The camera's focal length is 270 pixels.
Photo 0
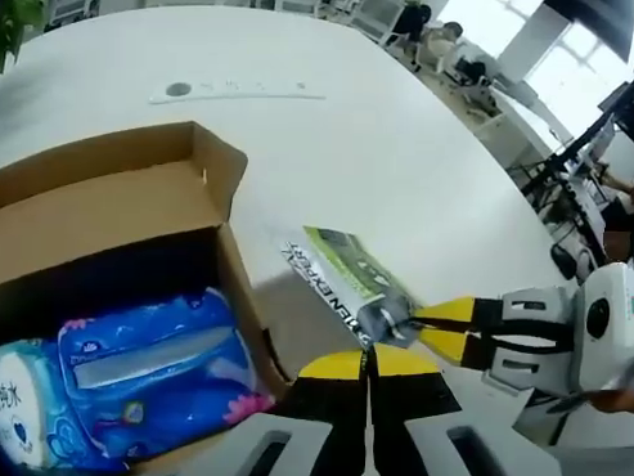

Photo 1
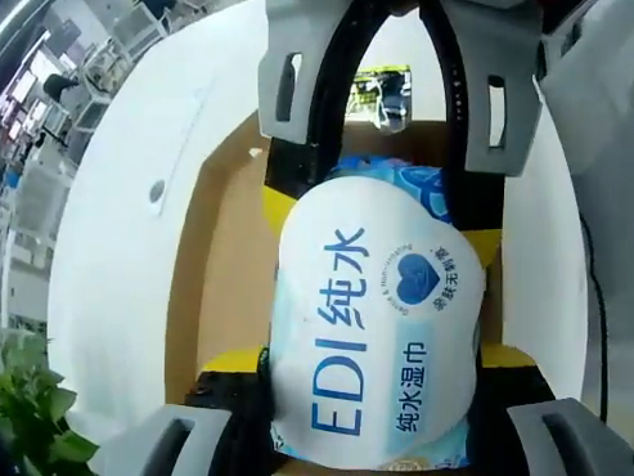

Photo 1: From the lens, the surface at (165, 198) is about 0.388 meters away.
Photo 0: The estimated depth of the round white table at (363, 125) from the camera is 0.420 meters.
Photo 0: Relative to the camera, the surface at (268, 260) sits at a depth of 0.242 meters.
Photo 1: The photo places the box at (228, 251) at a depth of 0.296 meters.
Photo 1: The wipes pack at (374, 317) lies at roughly 0.086 meters from the camera.
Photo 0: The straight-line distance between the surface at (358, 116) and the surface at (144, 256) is 0.407 meters.
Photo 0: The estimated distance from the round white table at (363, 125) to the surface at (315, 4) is 2.633 meters.
